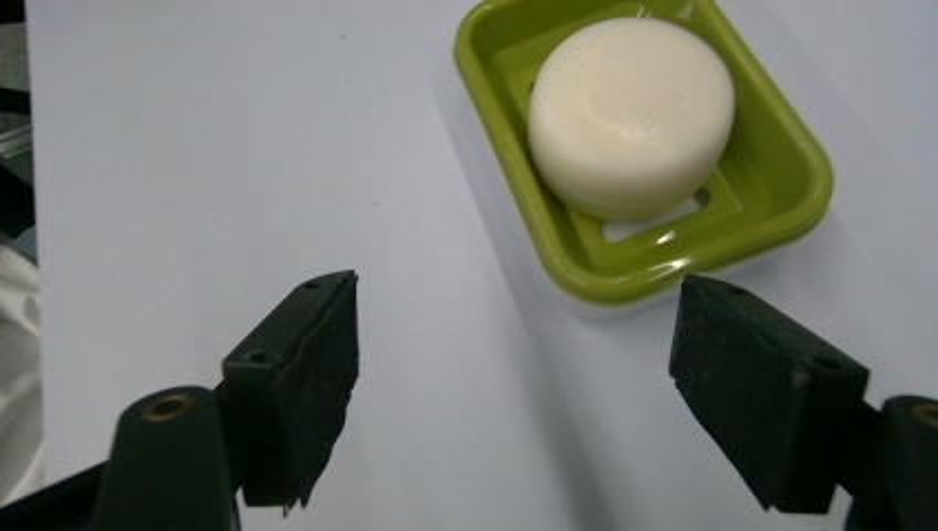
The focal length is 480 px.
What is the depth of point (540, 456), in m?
0.163
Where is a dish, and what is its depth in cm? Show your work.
Position in the image: (813, 175)
Edge pixels: (505, 178), (763, 67)
Apparent size = sqrt((763 - 505)**2 + (178 - 67)**2) = 281 px
Physical size ~ 9.2 cm
Distance from the camera = focal length * physical size / apparent size = 480 * 9.2 / 281 = 15.7 cm
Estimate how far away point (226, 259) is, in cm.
20.8
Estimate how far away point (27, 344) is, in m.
0.308
